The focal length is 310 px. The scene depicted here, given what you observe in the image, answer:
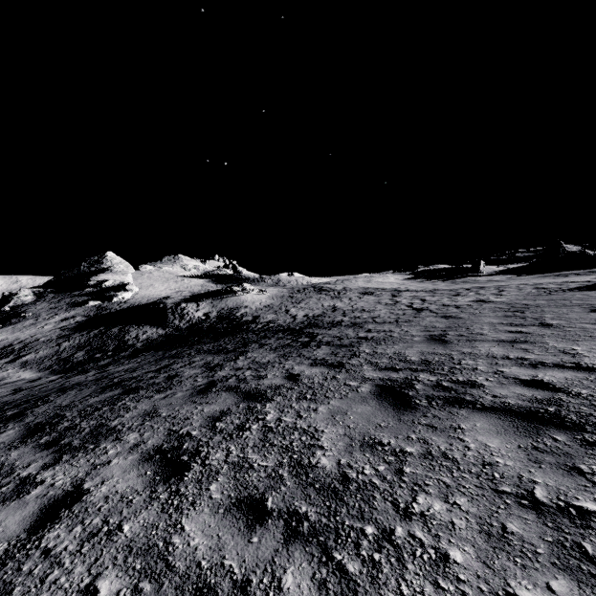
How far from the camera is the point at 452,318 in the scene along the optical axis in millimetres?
11380

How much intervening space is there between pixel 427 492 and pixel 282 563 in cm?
123

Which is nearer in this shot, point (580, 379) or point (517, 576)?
point (517, 576)

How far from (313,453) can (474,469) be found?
1.51 m

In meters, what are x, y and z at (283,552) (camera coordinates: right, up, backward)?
(-0.10, -1.71, -2.06)

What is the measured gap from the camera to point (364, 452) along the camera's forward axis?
3.14 metres

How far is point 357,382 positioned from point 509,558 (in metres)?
3.71

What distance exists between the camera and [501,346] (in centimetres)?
654

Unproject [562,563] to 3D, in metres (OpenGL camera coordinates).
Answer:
(1.48, -1.50, -1.71)

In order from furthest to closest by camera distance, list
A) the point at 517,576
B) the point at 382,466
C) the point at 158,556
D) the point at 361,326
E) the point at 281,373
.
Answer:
the point at 361,326, the point at 281,373, the point at 382,466, the point at 158,556, the point at 517,576

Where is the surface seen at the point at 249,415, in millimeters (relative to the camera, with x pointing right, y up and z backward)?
(-740, -1794, -4647)

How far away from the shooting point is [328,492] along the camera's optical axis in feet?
8.56

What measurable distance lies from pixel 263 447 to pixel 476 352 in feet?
16.3

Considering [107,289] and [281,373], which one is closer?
[281,373]

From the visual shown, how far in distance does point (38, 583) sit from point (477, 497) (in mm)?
3156

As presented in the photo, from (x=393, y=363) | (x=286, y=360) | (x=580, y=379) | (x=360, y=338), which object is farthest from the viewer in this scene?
(x=360, y=338)

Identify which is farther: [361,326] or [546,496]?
[361,326]

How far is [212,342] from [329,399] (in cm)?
1331

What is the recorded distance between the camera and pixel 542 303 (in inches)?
472

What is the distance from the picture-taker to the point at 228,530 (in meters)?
2.34

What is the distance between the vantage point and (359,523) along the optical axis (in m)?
2.21

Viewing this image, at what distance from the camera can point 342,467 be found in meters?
2.94

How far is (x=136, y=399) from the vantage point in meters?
6.78
